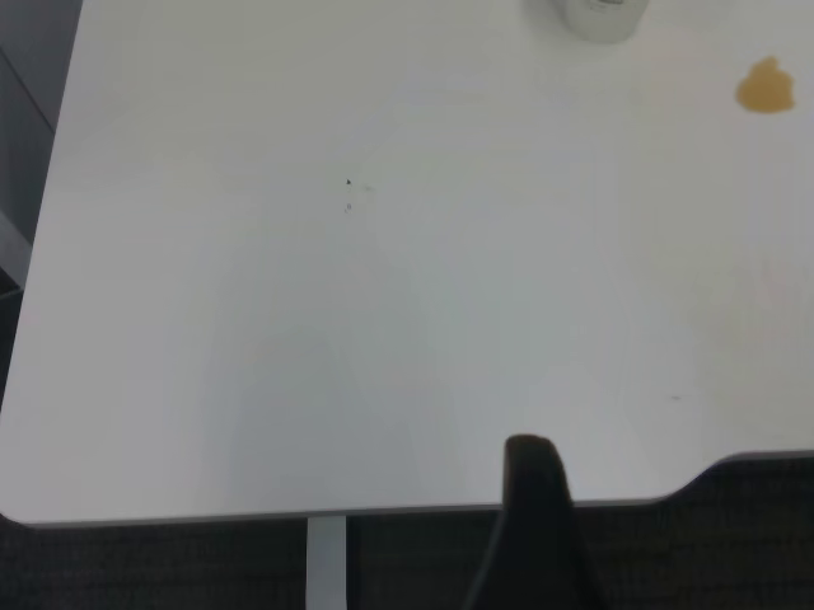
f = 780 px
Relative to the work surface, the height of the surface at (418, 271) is 0.0 centimetres.
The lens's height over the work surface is 45.8 centimetres.
